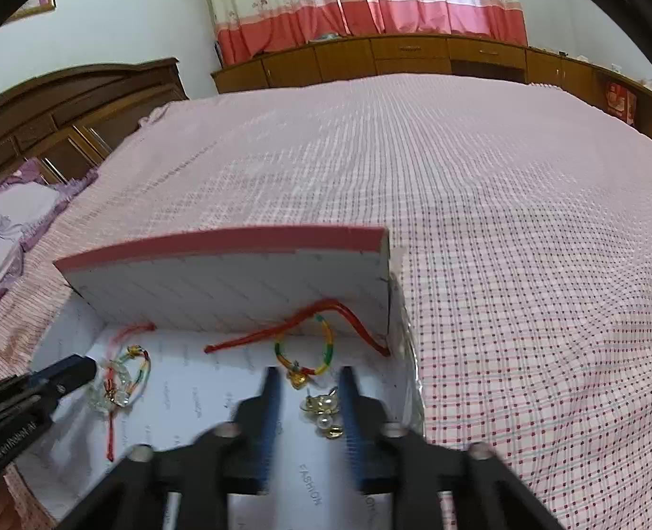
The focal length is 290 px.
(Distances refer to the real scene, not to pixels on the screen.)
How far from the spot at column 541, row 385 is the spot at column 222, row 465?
14.9 centimetres.
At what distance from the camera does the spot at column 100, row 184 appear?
53.2 centimetres.
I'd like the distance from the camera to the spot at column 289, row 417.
13.7 centimetres.
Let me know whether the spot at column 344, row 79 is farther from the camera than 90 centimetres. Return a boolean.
True
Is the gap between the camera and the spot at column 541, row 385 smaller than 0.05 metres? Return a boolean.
False
